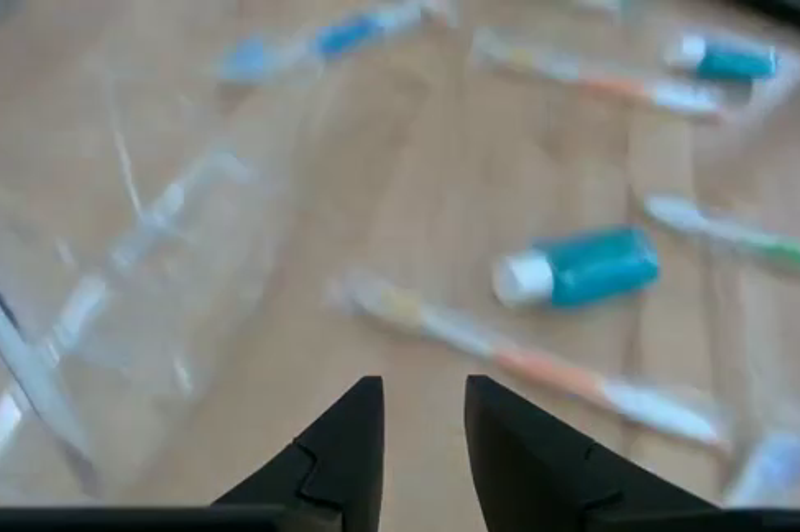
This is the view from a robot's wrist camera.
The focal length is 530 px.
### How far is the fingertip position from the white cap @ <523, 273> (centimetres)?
16.5

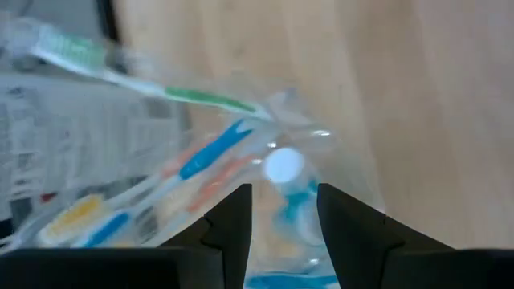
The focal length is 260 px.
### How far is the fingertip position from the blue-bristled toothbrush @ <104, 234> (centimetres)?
9.3

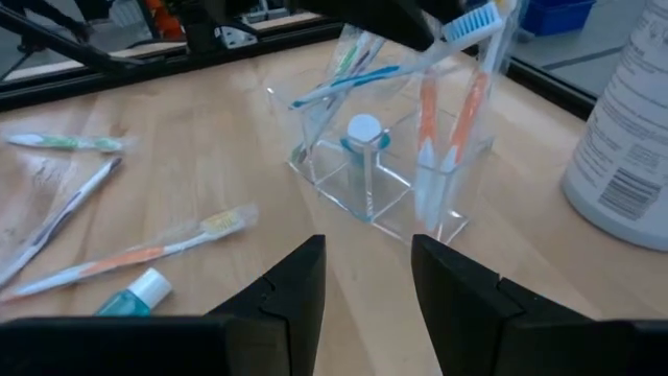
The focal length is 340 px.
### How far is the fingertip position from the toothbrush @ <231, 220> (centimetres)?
18.5

